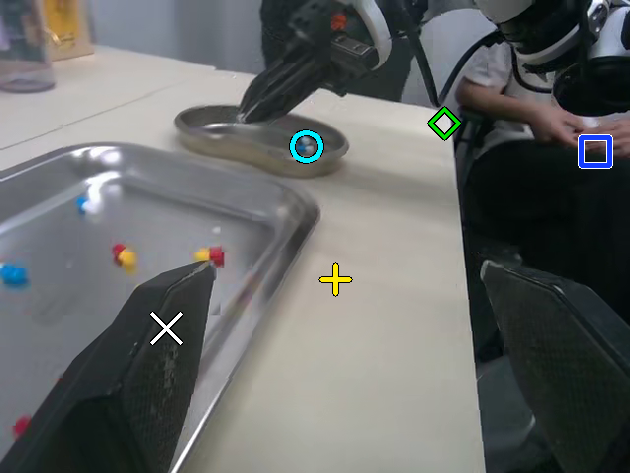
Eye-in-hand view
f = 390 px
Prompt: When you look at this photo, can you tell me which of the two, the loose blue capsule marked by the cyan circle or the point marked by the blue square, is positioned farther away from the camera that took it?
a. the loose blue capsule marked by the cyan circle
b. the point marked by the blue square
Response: b

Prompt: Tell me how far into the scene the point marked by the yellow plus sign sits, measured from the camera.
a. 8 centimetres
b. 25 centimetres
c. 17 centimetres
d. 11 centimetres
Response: b

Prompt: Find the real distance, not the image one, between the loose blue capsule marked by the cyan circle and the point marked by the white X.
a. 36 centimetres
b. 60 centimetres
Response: a

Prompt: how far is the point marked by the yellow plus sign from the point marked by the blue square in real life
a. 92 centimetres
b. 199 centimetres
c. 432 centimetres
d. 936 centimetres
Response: a

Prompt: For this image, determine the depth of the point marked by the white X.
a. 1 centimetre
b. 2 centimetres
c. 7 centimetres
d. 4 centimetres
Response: c

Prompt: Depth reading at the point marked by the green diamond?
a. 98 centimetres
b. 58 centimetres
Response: b

